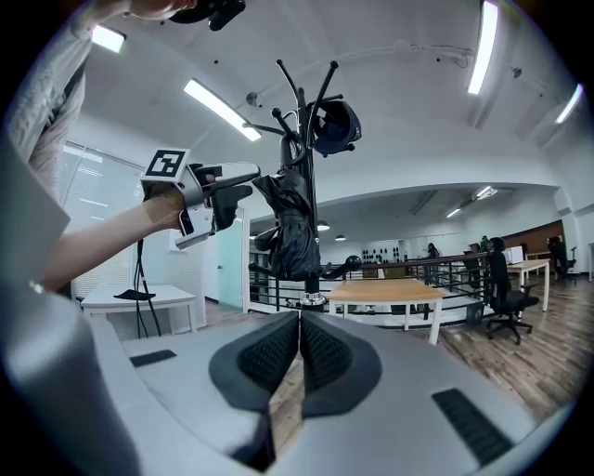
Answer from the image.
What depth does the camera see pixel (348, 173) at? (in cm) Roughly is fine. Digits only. 244
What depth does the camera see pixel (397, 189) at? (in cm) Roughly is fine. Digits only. 203
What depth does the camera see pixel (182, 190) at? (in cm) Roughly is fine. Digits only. 16
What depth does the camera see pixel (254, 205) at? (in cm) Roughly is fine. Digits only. 343
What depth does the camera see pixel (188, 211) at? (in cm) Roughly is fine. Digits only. 17
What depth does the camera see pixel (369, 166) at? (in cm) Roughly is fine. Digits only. 226
